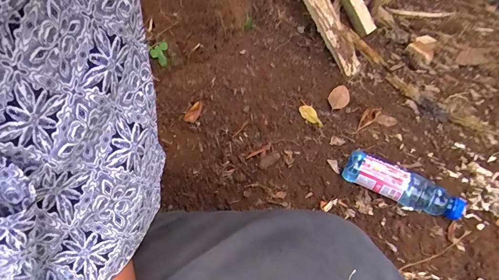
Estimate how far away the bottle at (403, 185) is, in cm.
67.0
